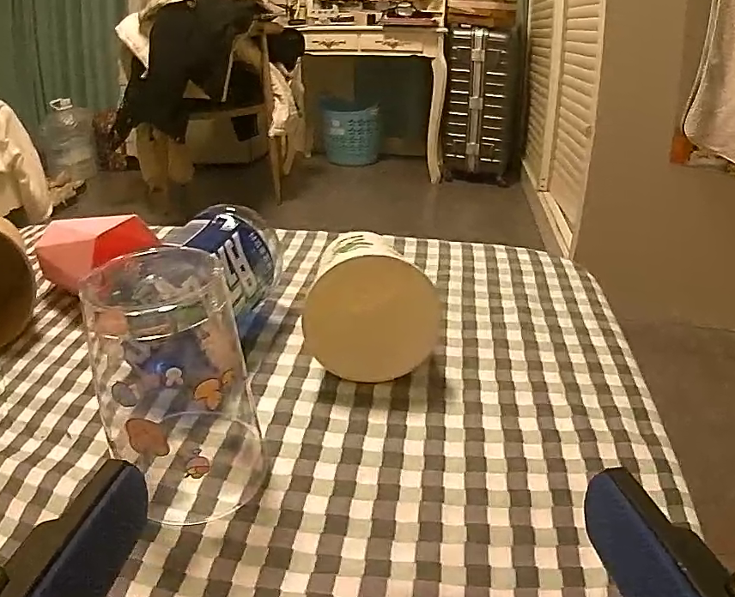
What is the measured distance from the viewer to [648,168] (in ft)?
3.616

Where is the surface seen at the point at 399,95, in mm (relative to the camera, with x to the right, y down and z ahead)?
(158, -1004, 2487)

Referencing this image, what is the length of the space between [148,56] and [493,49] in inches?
54.15

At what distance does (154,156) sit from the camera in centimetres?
192.1

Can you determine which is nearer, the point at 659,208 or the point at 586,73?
the point at 659,208

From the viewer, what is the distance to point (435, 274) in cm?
39.2

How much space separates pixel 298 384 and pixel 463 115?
2.140 meters

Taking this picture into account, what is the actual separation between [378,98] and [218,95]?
117.9cm

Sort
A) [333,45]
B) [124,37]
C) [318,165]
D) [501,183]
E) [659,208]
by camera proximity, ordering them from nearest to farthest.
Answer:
1. [659,208]
2. [124,37]
3. [333,45]
4. [501,183]
5. [318,165]

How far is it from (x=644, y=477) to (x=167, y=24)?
1.729m

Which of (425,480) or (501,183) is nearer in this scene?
(425,480)

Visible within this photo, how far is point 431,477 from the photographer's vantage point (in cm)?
22.0

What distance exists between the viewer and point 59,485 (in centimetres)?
20.0

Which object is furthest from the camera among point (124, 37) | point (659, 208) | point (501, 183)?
point (501, 183)

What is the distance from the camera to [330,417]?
256mm

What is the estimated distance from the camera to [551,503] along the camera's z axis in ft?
0.671

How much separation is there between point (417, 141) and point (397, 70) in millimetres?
374

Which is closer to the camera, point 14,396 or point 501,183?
point 14,396

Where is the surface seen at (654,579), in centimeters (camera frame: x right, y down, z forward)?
(4.8, 4.6, 7.0)

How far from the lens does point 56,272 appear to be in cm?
33.3

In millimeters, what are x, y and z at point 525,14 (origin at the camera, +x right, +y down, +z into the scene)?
(761, -1381, 2220)

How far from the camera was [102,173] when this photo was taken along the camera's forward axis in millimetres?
2558

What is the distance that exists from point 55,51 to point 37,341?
11.530ft
